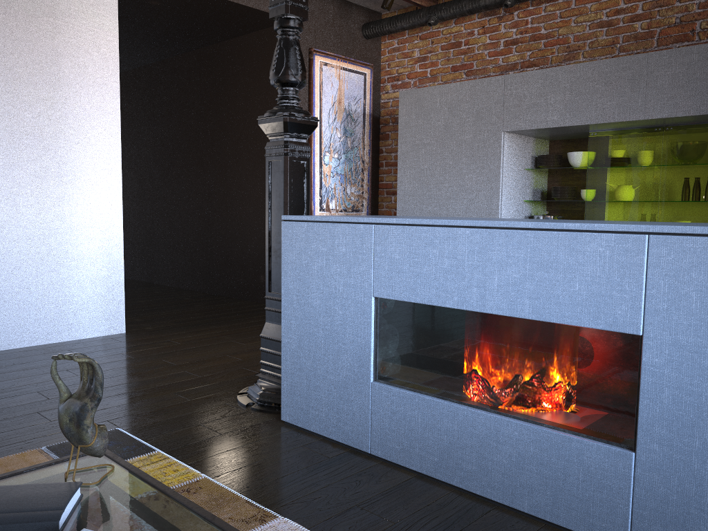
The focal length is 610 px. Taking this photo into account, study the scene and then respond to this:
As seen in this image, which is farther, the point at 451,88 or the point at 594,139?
the point at 451,88

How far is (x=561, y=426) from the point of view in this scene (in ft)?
5.50

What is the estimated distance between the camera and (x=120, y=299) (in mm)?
4172

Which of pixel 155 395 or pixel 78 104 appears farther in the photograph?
pixel 78 104

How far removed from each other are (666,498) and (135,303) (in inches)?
190

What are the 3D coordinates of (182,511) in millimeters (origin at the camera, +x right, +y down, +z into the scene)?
(-260, 368, 932)

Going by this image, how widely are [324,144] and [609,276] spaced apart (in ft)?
13.4

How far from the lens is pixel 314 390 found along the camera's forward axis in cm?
233

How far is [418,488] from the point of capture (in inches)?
75.7

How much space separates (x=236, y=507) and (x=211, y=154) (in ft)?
15.5

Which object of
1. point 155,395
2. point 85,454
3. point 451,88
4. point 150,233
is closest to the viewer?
point 85,454

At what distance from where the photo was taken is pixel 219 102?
19.2 feet

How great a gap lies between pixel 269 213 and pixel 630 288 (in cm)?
165

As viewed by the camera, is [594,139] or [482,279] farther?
[594,139]

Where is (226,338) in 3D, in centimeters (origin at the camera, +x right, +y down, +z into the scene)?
(-85, 46, 408)

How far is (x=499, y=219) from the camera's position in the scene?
6.74ft

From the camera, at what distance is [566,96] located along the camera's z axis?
394cm

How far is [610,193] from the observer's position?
4.12 metres

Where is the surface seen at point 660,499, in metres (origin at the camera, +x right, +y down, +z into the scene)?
(0.75, 0.56, 1.49)

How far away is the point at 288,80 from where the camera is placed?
262cm

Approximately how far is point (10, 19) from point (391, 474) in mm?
3369

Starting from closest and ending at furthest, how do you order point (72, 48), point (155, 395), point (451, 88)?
point (155, 395)
point (72, 48)
point (451, 88)

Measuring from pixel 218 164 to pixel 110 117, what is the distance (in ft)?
6.33
